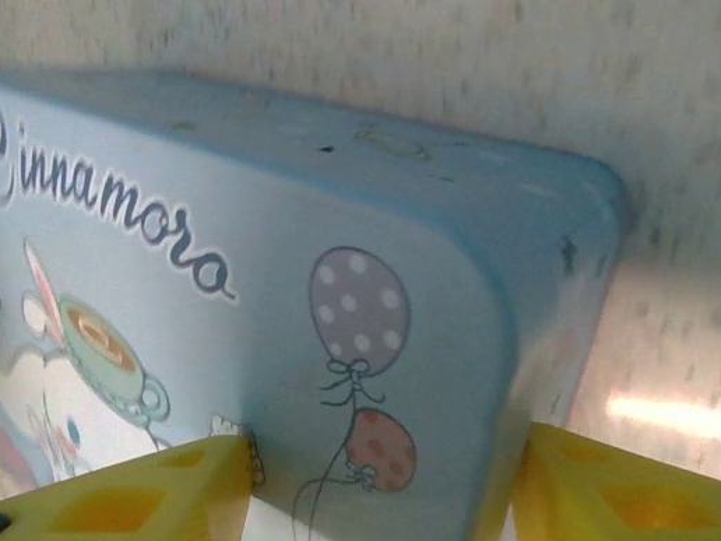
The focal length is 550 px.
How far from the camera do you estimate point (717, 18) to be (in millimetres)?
97

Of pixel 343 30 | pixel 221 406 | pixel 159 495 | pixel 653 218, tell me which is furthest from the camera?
pixel 343 30

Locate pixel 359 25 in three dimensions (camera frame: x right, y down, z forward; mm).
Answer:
(0, -64, 141)

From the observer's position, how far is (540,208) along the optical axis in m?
0.077

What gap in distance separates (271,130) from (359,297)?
4.3 centimetres

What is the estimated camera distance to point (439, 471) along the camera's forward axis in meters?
0.069

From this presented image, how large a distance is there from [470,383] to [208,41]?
0.509ft

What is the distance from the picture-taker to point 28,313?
129 mm

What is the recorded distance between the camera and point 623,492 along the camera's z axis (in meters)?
0.071

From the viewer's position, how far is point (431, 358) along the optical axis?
2.55 inches

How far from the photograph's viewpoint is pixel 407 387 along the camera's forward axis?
0.068 meters

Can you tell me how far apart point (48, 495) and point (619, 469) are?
0.075 metres

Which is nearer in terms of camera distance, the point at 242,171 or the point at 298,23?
the point at 242,171

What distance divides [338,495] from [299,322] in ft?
0.088

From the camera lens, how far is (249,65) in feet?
0.550

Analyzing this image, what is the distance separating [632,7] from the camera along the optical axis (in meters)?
0.104

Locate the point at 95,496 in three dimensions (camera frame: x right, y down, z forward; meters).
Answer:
(-0.035, 0.030, 0.073)

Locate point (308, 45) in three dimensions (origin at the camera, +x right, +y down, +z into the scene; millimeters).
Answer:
(-15, -64, 152)

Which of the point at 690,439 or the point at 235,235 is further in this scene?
the point at 690,439

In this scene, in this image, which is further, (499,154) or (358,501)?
(499,154)

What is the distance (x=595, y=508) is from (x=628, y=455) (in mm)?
17

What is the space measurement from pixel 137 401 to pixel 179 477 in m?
0.040

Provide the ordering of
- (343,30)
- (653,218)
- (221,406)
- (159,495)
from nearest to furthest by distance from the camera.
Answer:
(159,495)
(221,406)
(653,218)
(343,30)
